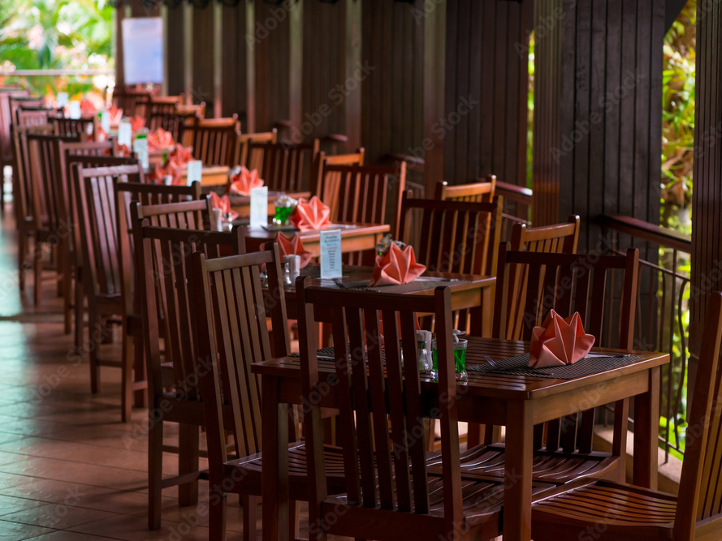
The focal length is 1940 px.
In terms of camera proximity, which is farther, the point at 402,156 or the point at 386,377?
the point at 402,156

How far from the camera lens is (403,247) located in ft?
23.0

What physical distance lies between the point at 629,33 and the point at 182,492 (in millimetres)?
2627

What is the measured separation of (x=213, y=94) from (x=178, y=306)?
1688cm

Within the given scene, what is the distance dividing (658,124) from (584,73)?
0.46 meters

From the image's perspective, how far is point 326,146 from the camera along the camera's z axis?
51.5 feet

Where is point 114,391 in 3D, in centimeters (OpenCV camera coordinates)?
(-116, 57, 915)

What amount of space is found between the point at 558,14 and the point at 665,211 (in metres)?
8.22

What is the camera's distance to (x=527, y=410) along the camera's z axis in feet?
13.3

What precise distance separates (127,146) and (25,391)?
15.3 ft

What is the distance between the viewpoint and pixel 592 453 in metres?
5.05

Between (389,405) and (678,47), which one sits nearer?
(389,405)

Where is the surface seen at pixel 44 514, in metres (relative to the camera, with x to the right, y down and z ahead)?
(-1.04, 0.80, 6.39)

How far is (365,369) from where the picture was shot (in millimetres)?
4128

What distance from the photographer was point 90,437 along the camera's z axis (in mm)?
7909

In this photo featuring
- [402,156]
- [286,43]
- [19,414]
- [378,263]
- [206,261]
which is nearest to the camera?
[206,261]

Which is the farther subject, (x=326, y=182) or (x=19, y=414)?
(x=326, y=182)

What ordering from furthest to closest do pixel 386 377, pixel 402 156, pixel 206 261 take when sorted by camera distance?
pixel 402 156 → pixel 206 261 → pixel 386 377

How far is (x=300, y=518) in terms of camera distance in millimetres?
6382

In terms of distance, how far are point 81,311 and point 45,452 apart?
246cm

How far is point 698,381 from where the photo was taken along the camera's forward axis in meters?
3.90

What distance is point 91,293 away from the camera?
8.55m

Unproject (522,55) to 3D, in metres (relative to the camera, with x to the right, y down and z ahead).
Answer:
(0.89, -1.18, 10.68)
